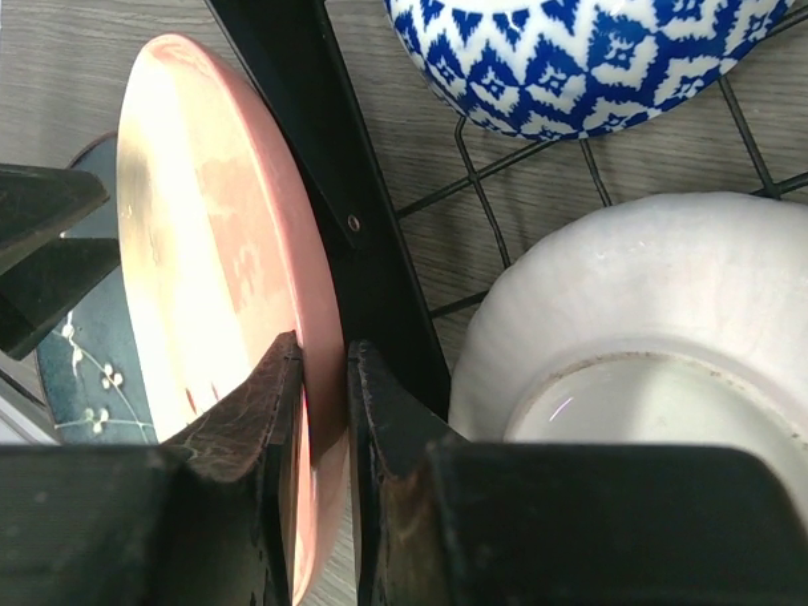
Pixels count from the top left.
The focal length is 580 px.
Operator: Compute the lateral displacement of the dark teal plate at x=89, y=372 from the center of the fingertips. Give it in cm.
Robot: 15.0 cm left to line up with the dark teal plate at x=89, y=372.
Operator: Tell me the along-axis distance from the gripper's tips to the dark teal plate at x=89, y=372. Give it in cm.
Robot: Close to 10.2 cm.
